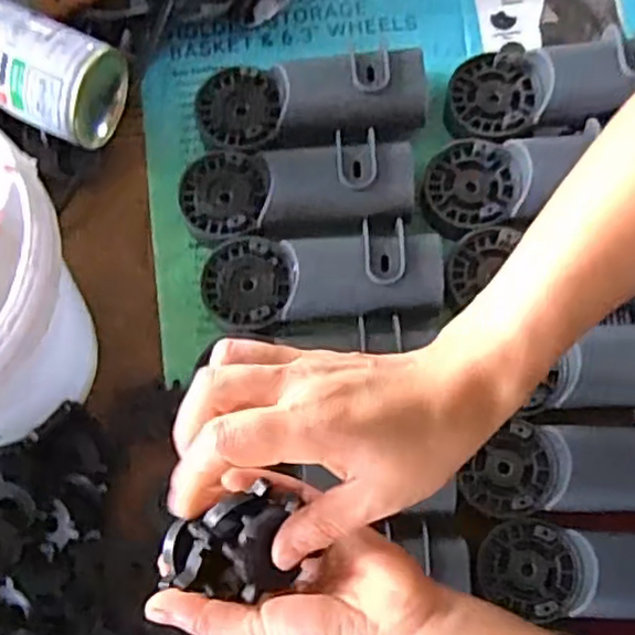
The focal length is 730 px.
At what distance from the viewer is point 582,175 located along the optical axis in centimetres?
34.6

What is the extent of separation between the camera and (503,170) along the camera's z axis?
1.796ft

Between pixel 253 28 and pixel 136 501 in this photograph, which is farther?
pixel 253 28

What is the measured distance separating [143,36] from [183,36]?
0.031m

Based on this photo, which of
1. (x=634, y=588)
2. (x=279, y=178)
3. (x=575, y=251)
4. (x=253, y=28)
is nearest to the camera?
(x=575, y=251)

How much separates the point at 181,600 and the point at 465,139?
15.25 inches

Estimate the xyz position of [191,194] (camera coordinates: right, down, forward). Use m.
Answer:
(-0.091, -0.082, 0.541)

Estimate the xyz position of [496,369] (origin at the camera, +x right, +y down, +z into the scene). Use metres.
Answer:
(0.072, 0.023, 0.302)

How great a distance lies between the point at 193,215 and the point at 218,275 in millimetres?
49

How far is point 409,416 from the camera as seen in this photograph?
28.6 centimetres

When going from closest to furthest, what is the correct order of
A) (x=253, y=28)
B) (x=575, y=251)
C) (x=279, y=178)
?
(x=575, y=251) < (x=279, y=178) < (x=253, y=28)

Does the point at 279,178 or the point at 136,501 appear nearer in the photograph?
the point at 136,501

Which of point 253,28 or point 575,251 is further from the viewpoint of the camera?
point 253,28

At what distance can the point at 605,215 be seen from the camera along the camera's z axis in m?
0.314

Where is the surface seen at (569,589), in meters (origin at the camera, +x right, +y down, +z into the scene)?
(0.161, 0.175, 0.455)

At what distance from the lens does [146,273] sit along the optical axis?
0.544 meters

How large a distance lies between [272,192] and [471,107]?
15.7cm

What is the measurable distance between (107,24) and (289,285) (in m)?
0.240

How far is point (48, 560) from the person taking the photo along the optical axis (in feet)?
1.467

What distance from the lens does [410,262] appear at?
50.1 cm

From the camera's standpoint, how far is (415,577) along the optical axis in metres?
0.298

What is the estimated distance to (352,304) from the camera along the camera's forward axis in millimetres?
498

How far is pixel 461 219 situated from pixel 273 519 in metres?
0.298
